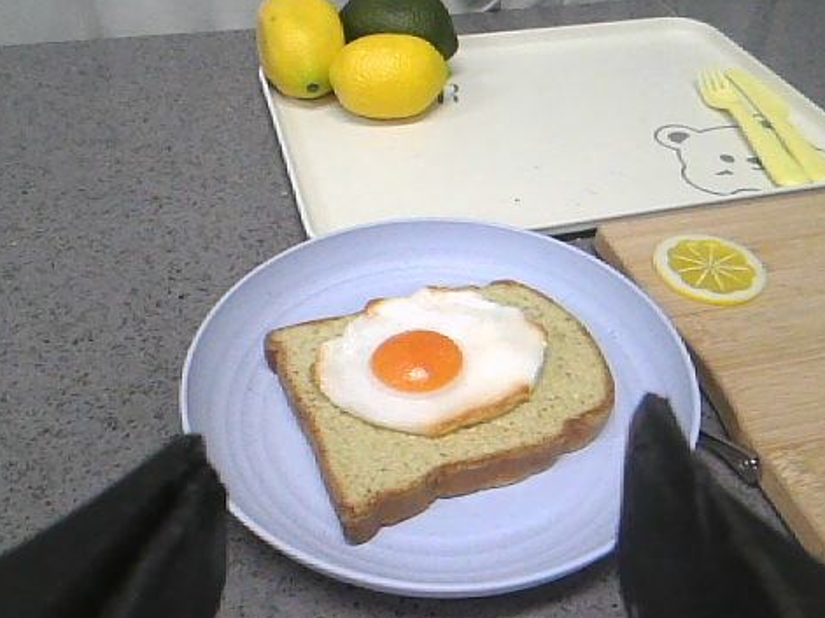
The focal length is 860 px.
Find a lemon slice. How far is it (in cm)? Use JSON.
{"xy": [713, 270], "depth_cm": 45.8}
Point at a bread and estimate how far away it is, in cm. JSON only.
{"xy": [382, 475], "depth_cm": 34.3}
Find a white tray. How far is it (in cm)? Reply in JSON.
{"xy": [573, 128], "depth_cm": 60.9}
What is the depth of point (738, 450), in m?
0.375
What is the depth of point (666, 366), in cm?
39.6
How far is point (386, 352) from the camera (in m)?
0.377
